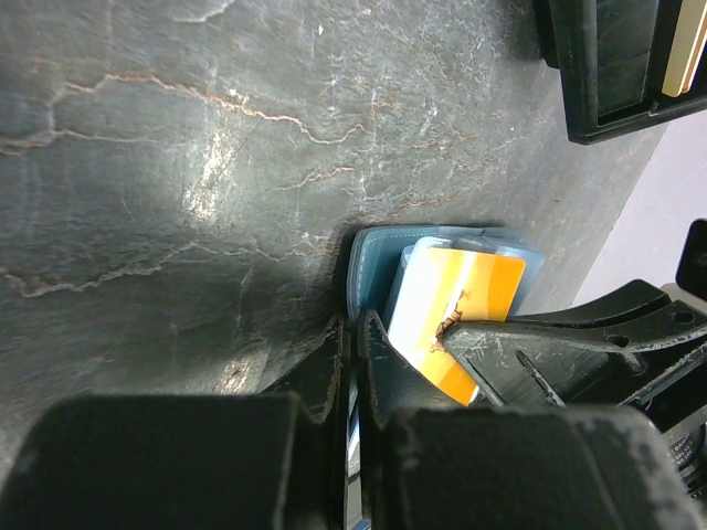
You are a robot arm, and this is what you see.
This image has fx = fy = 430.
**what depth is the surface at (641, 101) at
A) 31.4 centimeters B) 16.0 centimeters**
B

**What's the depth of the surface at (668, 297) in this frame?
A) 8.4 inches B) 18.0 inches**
A

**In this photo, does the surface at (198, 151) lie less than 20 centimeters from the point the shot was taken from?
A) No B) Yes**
B

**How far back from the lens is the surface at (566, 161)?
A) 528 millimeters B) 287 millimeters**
B

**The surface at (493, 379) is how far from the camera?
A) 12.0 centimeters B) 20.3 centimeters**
B

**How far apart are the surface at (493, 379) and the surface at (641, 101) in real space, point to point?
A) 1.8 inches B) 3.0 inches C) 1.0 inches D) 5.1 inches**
D

